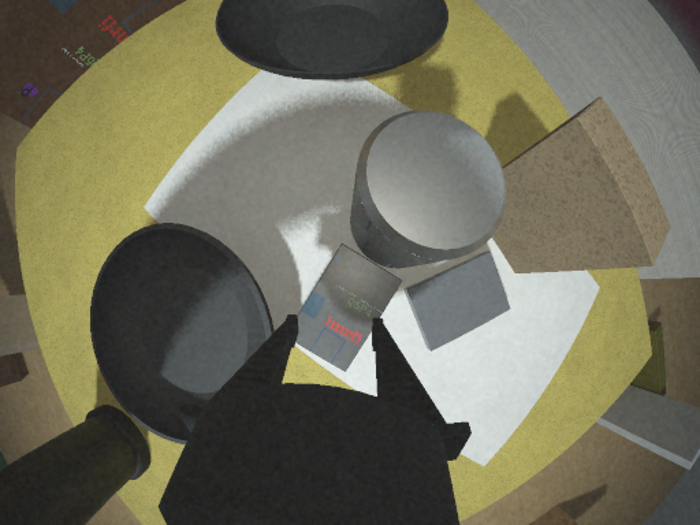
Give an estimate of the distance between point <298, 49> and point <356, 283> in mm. 234
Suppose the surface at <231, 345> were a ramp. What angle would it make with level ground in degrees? 0
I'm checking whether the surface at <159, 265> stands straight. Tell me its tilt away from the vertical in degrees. 54
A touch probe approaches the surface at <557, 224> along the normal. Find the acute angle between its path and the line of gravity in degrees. 90
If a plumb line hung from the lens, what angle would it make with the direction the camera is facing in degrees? 4
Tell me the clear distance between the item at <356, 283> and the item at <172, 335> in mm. 8
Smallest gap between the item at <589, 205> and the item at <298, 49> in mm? 105
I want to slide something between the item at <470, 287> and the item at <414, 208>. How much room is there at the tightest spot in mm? 14
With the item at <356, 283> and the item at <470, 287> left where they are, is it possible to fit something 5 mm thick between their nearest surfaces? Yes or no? yes
